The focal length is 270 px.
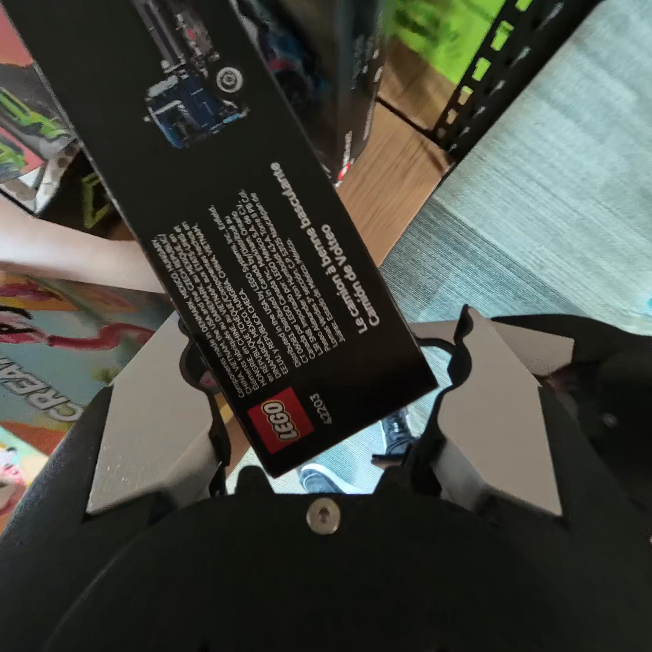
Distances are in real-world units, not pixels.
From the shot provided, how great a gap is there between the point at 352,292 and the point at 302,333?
0.084 feet

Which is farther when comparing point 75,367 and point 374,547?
point 75,367

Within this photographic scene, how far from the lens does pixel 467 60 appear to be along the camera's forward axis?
316 mm

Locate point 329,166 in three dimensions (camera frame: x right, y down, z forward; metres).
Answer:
(0.004, -0.187, 0.320)

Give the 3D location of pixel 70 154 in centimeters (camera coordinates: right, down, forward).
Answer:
(-24.7, -16.6, 26.5)

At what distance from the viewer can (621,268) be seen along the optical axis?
1010 mm

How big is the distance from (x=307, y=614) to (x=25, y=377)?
0.170 m

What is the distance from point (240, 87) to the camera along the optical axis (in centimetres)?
10.2

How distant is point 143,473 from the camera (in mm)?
59

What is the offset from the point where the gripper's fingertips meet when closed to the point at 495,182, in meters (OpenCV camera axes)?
(0.619, -0.509, 0.848)

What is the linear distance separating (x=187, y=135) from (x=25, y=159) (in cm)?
27.8

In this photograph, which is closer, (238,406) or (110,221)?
(238,406)

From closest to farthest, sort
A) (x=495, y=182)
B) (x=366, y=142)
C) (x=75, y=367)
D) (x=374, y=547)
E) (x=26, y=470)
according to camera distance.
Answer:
(x=374, y=547)
(x=26, y=470)
(x=75, y=367)
(x=366, y=142)
(x=495, y=182)

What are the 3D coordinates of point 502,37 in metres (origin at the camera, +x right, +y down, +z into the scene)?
(0.142, -0.234, 0.221)

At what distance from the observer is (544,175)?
997 millimetres

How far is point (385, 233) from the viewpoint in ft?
1.172

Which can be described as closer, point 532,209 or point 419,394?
point 419,394

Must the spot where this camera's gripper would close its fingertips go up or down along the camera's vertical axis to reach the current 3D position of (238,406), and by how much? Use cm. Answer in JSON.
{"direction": "down", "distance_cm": 4.8}

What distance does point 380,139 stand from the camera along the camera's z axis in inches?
13.84

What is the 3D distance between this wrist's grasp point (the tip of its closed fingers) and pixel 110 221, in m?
0.352

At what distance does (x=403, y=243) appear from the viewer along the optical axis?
39.87 inches

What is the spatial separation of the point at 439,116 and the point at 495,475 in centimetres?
43.2

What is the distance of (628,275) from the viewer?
39.79 inches

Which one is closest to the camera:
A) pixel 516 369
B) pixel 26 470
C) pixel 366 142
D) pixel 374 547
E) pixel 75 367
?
pixel 374 547

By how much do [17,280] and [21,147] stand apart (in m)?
0.148

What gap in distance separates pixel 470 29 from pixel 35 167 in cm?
45.4

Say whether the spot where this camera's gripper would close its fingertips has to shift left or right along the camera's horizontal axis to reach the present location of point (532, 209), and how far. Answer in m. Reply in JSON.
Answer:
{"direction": "right", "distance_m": 0.756}
